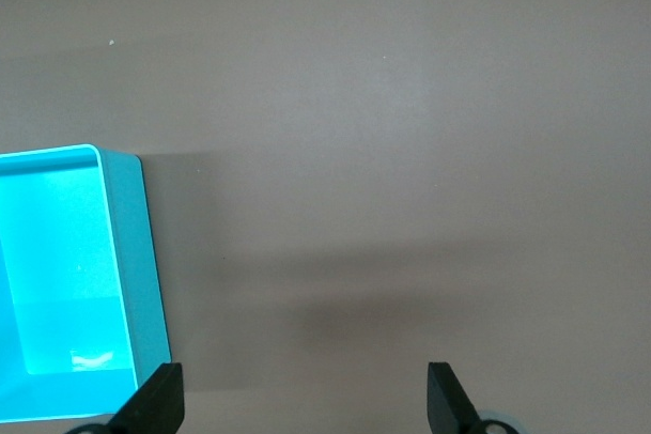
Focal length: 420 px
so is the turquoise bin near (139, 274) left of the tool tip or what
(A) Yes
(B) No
(A)
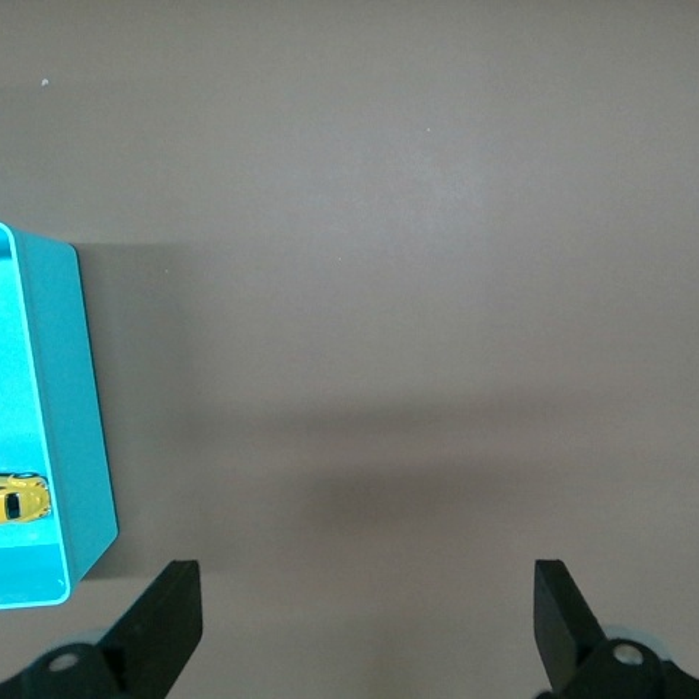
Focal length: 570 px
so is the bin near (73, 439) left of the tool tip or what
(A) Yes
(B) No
(A)
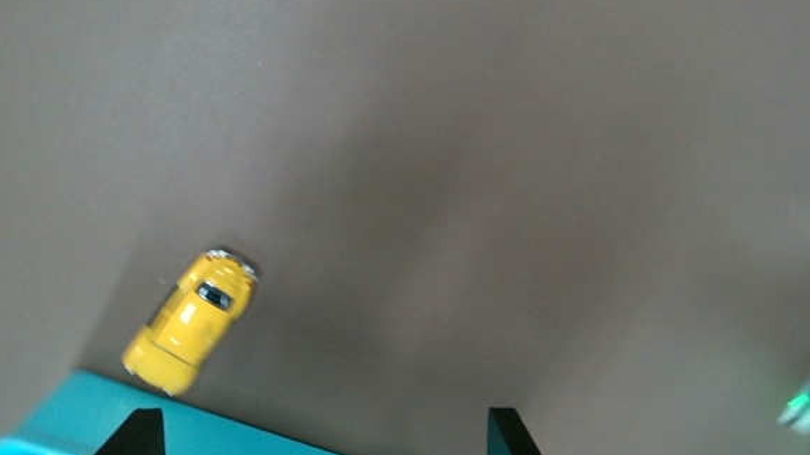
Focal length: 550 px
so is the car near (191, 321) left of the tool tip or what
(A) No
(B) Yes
(B)
